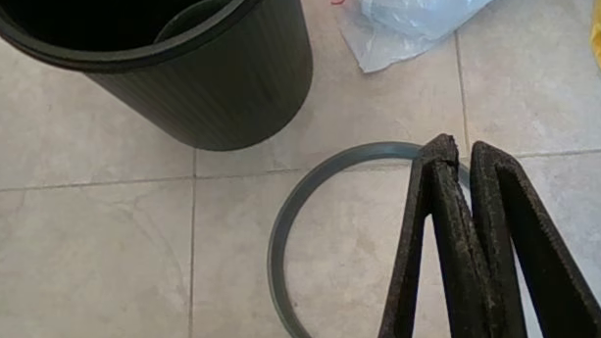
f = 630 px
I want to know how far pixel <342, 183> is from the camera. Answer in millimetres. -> Seen from the camera, pixel <342, 183> lies at a depth of 680 millimetres.
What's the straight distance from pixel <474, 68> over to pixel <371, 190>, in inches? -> A string stretched from pixel <474, 68> to pixel <371, 190> would measure 7.2 inches.
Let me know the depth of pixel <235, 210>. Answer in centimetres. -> Relative to the camera, pixel <235, 210> sits at a depth of 69.4 centimetres.
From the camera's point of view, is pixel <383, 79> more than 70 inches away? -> No.
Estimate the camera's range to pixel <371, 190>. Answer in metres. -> Measured from the camera, pixel <371, 190> is 0.673 metres away.
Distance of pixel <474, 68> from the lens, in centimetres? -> Pixel <474, 68> lies at roughly 69.0 centimetres from the camera.
